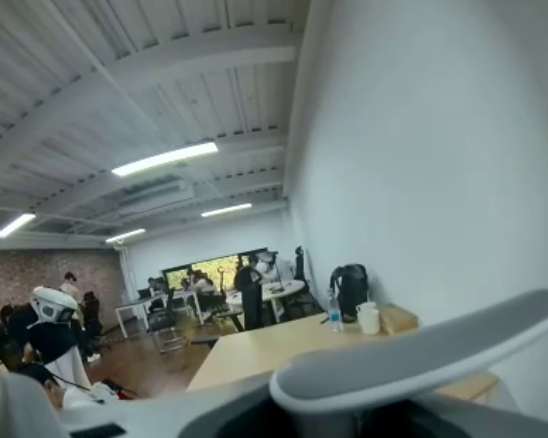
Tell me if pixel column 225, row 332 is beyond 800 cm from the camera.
no
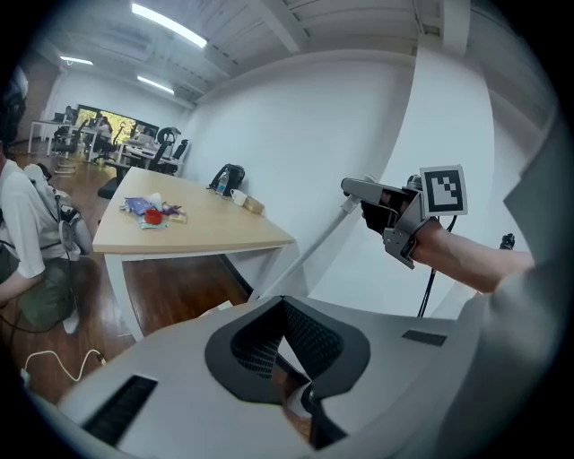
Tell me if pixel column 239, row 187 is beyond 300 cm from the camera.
no
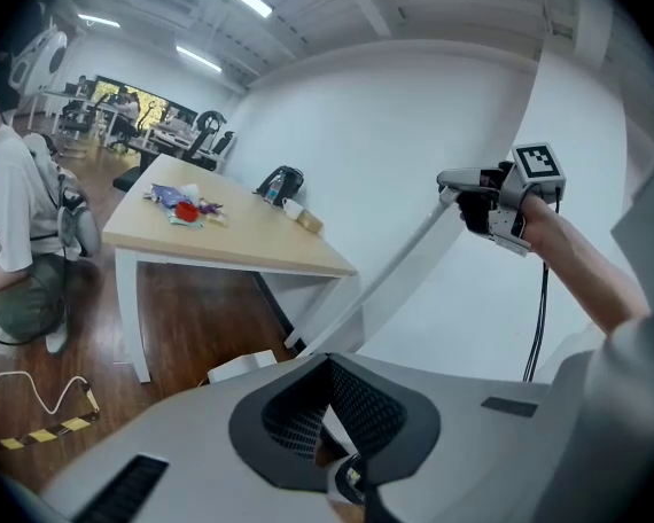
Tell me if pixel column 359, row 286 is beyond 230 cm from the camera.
no
